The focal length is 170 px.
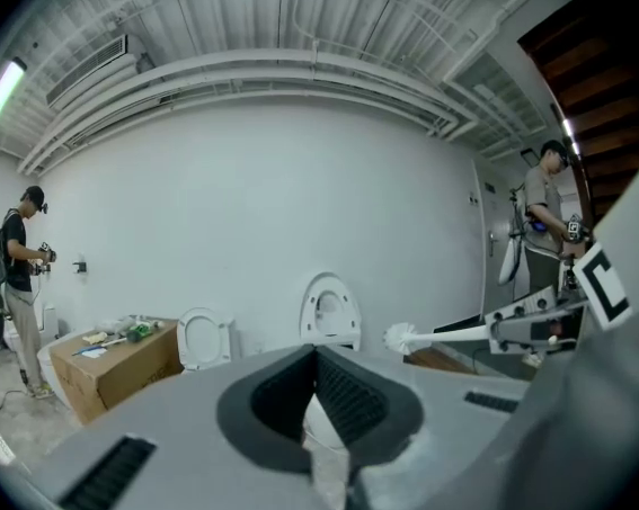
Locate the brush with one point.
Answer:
(407, 338)

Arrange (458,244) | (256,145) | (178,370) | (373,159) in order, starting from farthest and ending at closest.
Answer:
(458,244), (373,159), (256,145), (178,370)

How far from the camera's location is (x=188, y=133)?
109.3 centimetres

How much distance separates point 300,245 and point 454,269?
5.364 ft

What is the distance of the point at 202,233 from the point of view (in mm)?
1107

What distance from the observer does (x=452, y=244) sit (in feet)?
5.091

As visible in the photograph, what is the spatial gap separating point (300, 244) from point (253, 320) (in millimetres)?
664

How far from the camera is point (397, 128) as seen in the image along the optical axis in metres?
1.487

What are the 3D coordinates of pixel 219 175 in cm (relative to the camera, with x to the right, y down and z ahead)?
(-77.5, -63.0, 114.5)

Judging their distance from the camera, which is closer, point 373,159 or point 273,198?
point 273,198

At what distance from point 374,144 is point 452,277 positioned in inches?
61.50

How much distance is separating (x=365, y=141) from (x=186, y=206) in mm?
1631

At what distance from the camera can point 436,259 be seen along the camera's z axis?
4.894 ft

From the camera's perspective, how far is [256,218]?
119.0 cm

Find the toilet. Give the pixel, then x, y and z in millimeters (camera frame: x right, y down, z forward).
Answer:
(329, 310), at (72, 390, 1160)

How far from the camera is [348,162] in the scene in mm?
1352

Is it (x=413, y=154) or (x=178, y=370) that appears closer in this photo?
(x=178, y=370)

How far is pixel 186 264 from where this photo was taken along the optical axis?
1.073 metres

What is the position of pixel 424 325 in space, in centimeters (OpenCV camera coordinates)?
(103.1, 68.9, 144.0)
